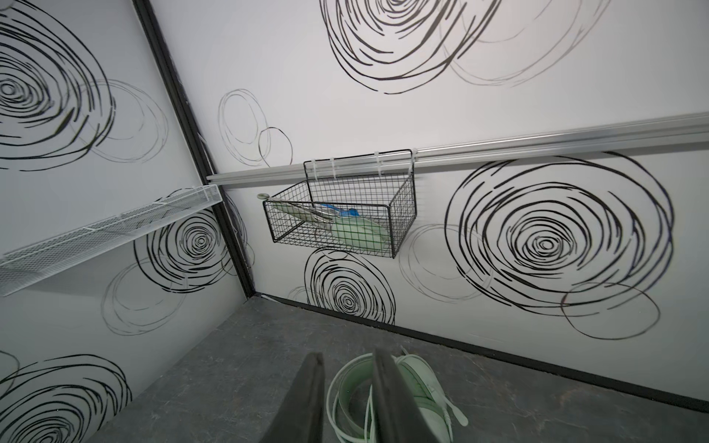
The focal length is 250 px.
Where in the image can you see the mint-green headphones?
(418, 391)

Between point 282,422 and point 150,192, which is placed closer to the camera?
point 282,422

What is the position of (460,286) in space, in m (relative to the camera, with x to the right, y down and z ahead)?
(0.260, 0.141, 0.563)

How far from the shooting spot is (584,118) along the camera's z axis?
359 mm

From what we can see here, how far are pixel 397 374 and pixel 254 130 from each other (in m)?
0.718

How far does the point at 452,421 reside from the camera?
1.454ft

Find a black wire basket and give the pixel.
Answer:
(337, 222)

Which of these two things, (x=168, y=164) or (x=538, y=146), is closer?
(x=538, y=146)

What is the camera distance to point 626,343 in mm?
439

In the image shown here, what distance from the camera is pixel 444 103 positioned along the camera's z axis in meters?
0.436

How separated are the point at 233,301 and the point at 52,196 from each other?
553 millimetres

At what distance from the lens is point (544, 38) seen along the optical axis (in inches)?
13.67

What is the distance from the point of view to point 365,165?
1.700 ft

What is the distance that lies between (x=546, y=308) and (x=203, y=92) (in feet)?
3.215

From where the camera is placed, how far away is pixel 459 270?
55.0cm

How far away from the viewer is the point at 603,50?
32.6 cm

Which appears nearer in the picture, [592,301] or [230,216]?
[592,301]

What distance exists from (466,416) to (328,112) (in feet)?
2.028

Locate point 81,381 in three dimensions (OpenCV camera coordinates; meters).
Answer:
(-0.625, 0.357, 0.581)
